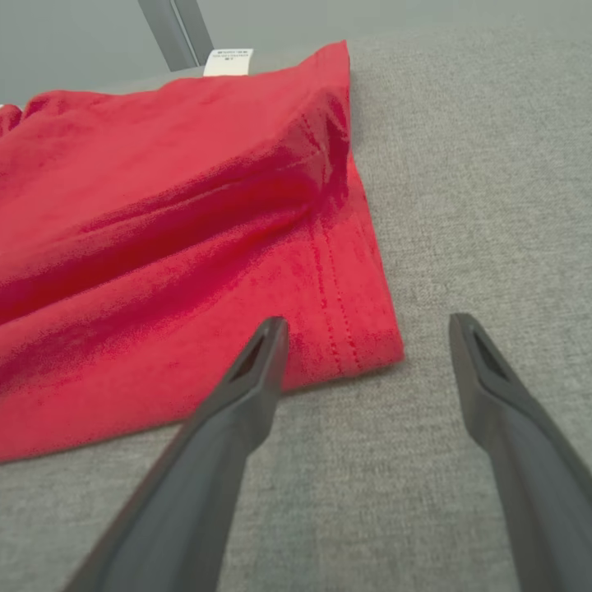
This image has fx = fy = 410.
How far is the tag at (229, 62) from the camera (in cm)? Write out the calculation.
Actual size ≈ 2.8 cm
Endpoints: (206, 63), (249, 62)
Size in the image = √((249 - 206)² + (63 - 62)²) = 43 px
Depth = focal length · actual size / size in the image = 410 · 2.8 / 43 = 26.7 cm
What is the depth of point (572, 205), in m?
0.147
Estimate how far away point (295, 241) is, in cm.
14.5
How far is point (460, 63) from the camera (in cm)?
23.1
